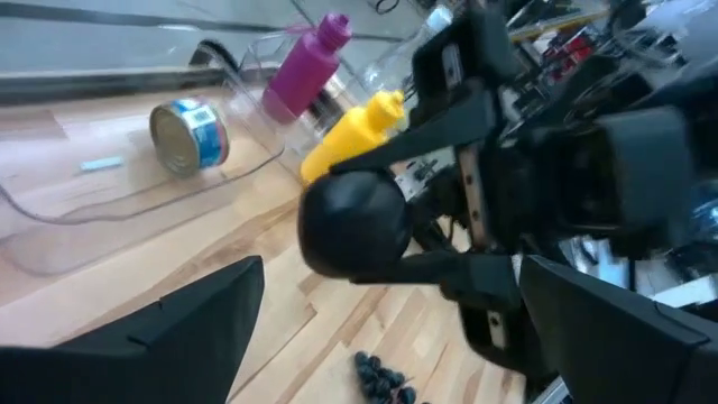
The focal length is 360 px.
Q: Could you check if the spot at x=121, y=273 is closer to the camera than 480 millimeters? Answer yes or no.
A: yes
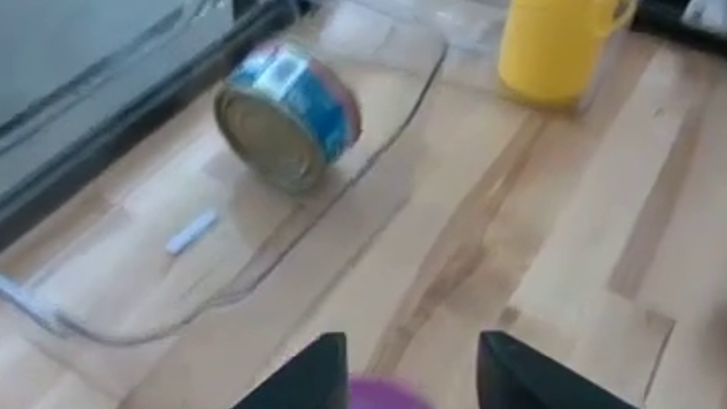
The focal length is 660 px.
Q: Could you check if the spot at x=100, y=235 is closer to the camera than 800 millimeters? Answer yes or no.
A: yes
